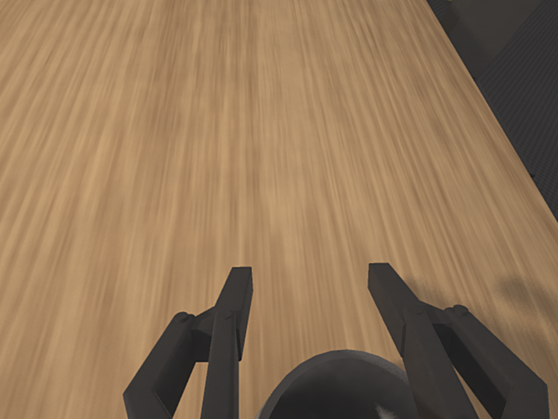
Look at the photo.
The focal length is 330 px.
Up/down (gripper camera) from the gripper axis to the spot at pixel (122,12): up
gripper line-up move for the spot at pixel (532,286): right by 203 millimetres, down by 71 millimetres
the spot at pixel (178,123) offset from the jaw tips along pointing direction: 168 millimetres
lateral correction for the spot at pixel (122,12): left by 195 millimetres
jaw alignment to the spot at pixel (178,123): left by 108 millimetres, up by 63 millimetres
